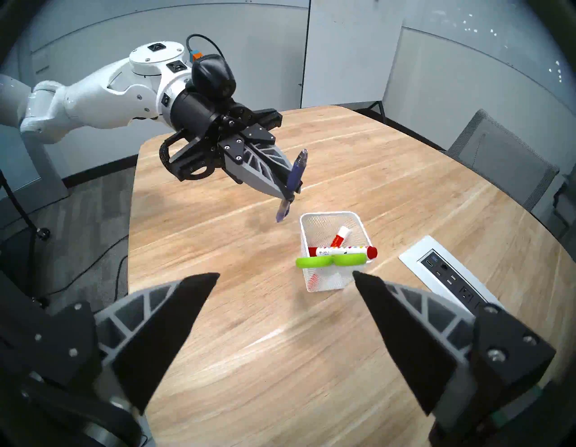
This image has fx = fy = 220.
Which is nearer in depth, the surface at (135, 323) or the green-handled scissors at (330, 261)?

the surface at (135, 323)

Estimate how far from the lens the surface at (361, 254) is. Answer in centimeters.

about 21.2 cm

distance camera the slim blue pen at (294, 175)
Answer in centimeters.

about 19.9 cm

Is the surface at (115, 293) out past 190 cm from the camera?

no

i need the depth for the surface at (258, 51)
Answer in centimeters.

about 175.5 cm

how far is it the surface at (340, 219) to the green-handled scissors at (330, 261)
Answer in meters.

about 0.143 m

